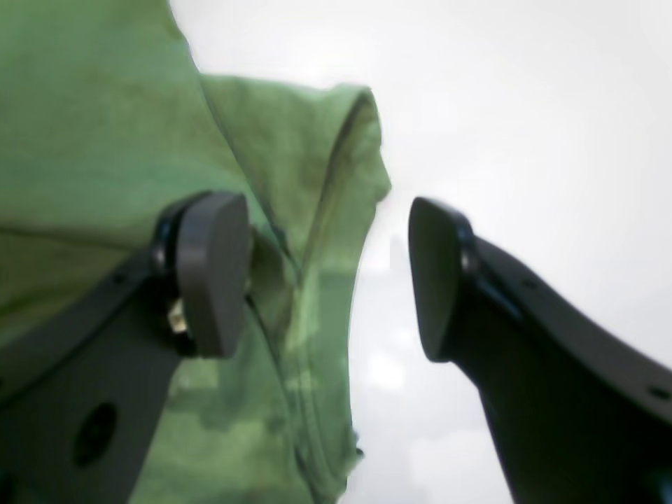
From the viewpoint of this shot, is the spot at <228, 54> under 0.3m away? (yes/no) yes
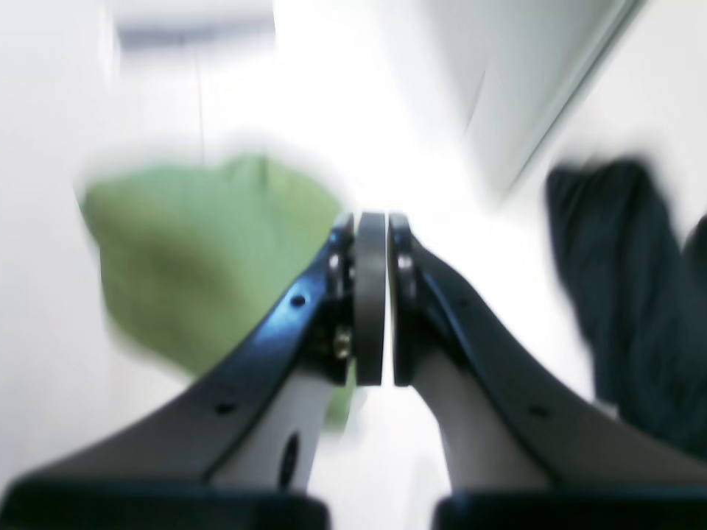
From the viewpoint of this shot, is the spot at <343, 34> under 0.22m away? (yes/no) no
